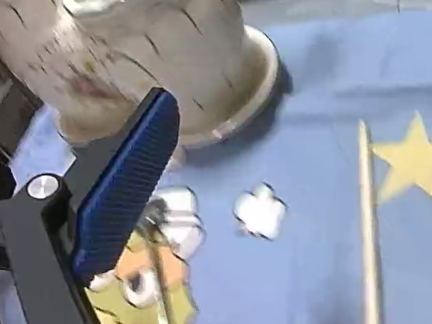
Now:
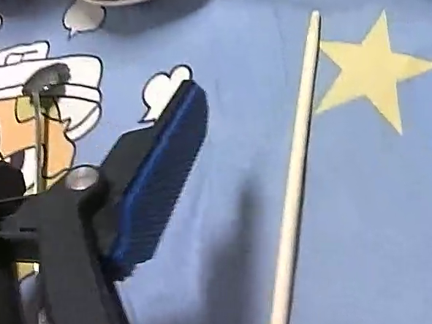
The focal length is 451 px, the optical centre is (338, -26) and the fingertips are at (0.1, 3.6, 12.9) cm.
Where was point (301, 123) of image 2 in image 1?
[367, 213]
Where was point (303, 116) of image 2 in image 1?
[368, 207]
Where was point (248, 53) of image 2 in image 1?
[314, 164]
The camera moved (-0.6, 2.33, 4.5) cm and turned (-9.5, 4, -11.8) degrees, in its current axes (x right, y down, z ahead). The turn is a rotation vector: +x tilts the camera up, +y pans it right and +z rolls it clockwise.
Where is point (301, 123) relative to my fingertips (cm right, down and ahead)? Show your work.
Match in image 1: (367, 213)
Lens distortion: too large to triangulate
Depth ≈ 16.2 cm
Right of the camera ≈ -1.4 cm
Down from the camera ≈ 5.6 cm
From the fingertips = (right, down, depth) - fingertips = (-1.4, 5.6, 16.2) - (0.1, 3.6, 12.9) = (-1.5, 2.0, 3.3) cm
Between the fingers? no
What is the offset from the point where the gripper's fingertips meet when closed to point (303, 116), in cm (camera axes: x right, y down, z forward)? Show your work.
Match in image 1: (368, 207)
Lens distortion: too large to triangulate
Depth ≈ 16.4 cm
Right of the camera = (x - centre x) * depth / focal length = (303 - 338) * 16.4 / 451 = -1.3 cm
Down from the camera = (y - centre y) * depth / focal length = (116 - (-26)) * 16.4 / 451 = 5.2 cm
From the fingertips = (right, down, depth) - fingertips = (-1.3, 5.2, 16.4) - (0.1, 3.6, 12.9) = (-1.4, 1.6, 3.5) cm
Between the fingers? no
